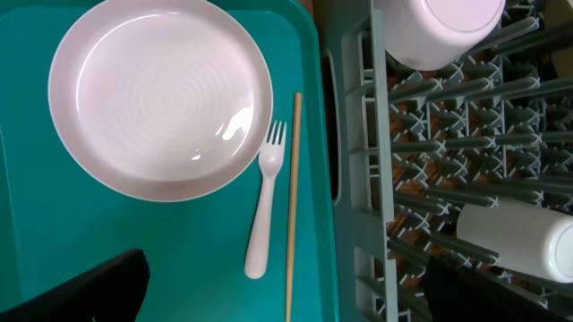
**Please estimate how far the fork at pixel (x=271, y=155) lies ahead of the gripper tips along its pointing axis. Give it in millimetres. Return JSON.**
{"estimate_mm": 194}

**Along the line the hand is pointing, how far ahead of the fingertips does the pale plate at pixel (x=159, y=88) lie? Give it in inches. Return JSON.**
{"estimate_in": 7.9}

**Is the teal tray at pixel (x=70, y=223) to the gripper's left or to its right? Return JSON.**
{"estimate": "left"}

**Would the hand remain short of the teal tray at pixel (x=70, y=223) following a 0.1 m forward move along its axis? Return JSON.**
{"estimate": true}

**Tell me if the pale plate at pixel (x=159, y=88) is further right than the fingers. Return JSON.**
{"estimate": false}

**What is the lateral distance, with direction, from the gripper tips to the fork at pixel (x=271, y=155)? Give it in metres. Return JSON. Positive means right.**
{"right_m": -0.015}

